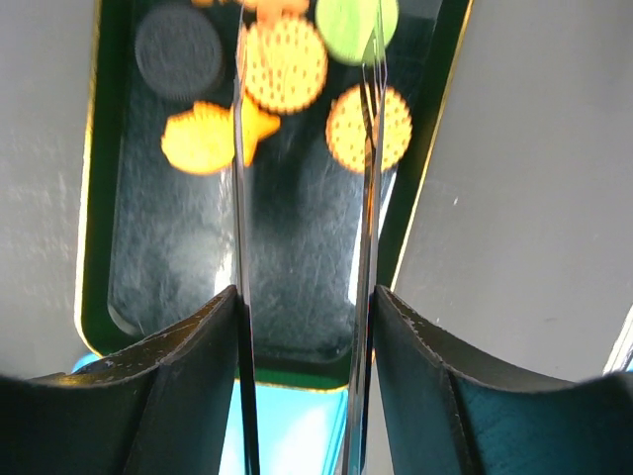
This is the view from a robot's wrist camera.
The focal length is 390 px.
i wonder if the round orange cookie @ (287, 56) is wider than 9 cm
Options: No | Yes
No

